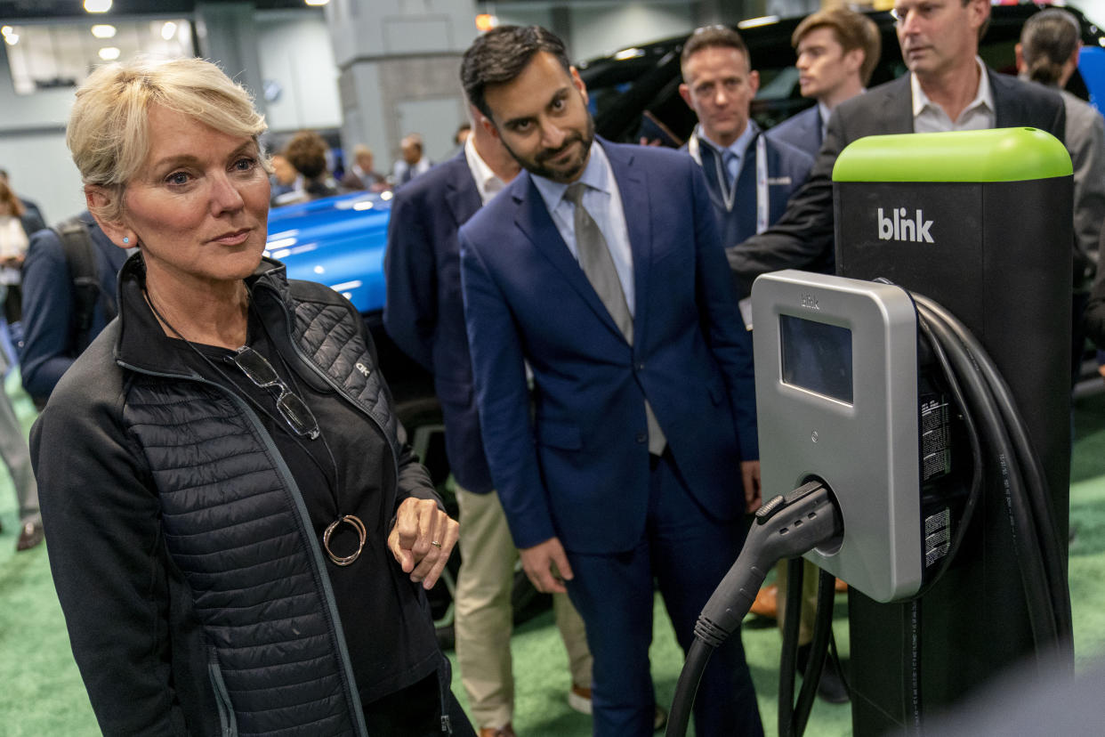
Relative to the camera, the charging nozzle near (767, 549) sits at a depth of 1.58 meters.
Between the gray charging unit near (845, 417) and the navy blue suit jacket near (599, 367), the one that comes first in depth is the gray charging unit.
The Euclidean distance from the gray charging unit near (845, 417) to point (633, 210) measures 0.76 meters.
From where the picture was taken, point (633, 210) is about 2.21 meters away.
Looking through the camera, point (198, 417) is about 1.72 meters away.
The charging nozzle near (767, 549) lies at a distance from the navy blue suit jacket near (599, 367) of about 0.68 meters.
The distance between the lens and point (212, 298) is 1.80 meters.
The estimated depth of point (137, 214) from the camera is 1.73 meters.
